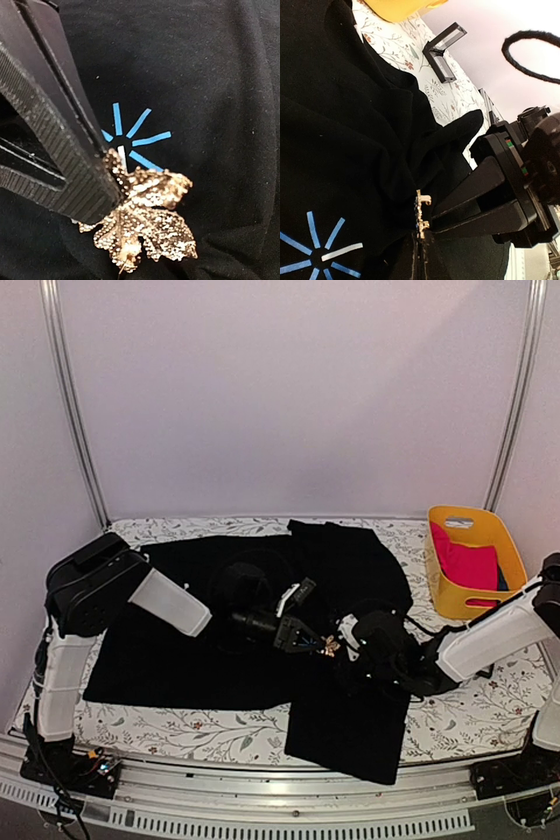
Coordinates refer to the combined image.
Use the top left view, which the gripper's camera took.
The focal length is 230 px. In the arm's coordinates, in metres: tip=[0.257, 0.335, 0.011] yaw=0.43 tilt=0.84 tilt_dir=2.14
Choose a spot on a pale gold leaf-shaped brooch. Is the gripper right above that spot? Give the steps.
Pale gold leaf-shaped brooch: pixel (149, 215)
Where the gripper would land: (118, 276)
Offset right in the image ≈ 0.016 m
Offset up in the image ≈ 0.022 m
Image right, in the arm's axes = (cos(yaw), sin(yaw)) = (cos(0.43), sin(0.43)) = (0.909, 0.417)
Image up, in the arm's axes = (-sin(yaw), cos(yaw)) = (-0.417, 0.909)
Move = offset right × image right + offset up × image up = 0.016 × (0.909, 0.417) + 0.022 × (-0.417, 0.909) = (0.005, 0.027) m
New position = tip + move = (0.257, 0.335) + (0.005, 0.027) = (0.262, 0.362) m
Length of the move = √(0.005² + 0.027²) = 0.027 m
Lined up (within 0.02 m)? 0.027 ≥ 0.02, so no
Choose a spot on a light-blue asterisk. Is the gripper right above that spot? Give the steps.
Light-blue asterisk: pixel (129, 133)
Where the gripper would land: (118, 276)
Offset right in the image ≈ 0.007 m
Offset up in the image ≈ 0.071 m
Image right, in the arm's axes = (cos(yaw), sin(yaw)) = (cos(0.43), sin(0.43)) = (0.909, 0.417)
Image up, in the arm's axes = (-sin(yaw), cos(yaw)) = (-0.417, 0.909)
Move = offset right × image right + offset up × image up = 0.007 × (0.909, 0.417) + 0.071 × (-0.417, 0.909) = (-0.023, 0.067) m
New position = tip + move = (0.257, 0.335) + (-0.023, 0.067) = (0.234, 0.402) m
Length of the move = √((-0.023)² + 0.067²) = 0.071 m
Lined up (within 0.02 m)? 0.071 ≥ 0.02, so no
